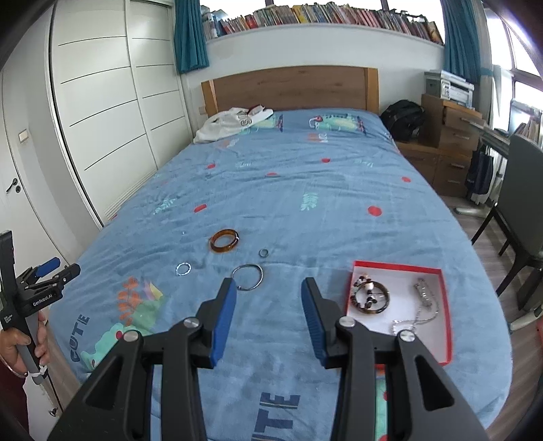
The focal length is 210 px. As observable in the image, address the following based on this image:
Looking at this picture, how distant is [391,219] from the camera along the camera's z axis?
51.1cm

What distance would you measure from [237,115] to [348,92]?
94.0cm

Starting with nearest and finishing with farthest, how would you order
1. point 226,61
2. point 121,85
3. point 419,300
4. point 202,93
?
1. point 419,300
2. point 121,85
3. point 226,61
4. point 202,93

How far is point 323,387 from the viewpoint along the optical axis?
0.249 meters

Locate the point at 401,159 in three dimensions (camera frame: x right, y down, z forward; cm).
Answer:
(69.2, -36.2, 88.2)

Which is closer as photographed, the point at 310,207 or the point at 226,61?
the point at 310,207

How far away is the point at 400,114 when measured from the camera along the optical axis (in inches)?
47.54

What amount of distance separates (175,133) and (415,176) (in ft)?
6.312

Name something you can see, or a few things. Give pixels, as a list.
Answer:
- small twisted silver ring [183, 269]
- small dark ring [264, 252]
- silver bangle [247, 271]
- red tray [447, 326]
- chair [522, 204]
- amber bangle [224, 240]

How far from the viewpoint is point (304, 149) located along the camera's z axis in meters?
0.982

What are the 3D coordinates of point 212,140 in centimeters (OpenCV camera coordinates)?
(-39.6, -63.1, 135.2)

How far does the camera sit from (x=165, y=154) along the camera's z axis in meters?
1.591

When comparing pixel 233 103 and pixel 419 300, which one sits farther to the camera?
pixel 233 103

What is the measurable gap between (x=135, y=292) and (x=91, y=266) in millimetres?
302

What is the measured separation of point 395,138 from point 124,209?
183.8cm

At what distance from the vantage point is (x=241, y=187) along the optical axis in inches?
29.11

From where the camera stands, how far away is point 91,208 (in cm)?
91.1

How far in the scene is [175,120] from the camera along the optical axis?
1.664 m
